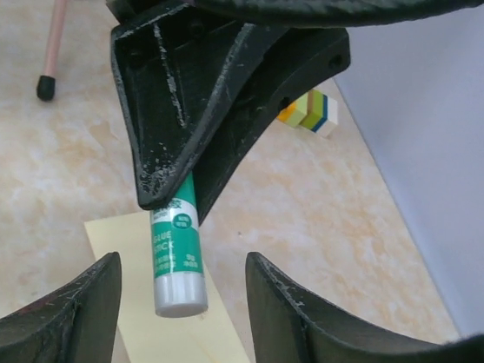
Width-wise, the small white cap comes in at 18mm.
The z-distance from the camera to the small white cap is 132mm.
